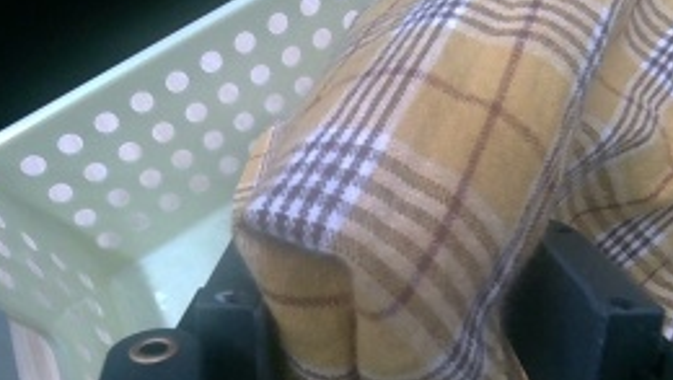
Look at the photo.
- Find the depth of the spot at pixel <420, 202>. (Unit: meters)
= 0.062
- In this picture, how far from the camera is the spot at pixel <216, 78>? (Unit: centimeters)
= 22.6
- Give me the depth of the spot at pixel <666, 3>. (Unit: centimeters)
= 13.0
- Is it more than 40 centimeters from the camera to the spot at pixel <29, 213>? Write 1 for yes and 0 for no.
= 0
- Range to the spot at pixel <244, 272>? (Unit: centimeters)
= 7.7
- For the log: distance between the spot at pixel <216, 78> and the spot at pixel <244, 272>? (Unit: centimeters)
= 16.3
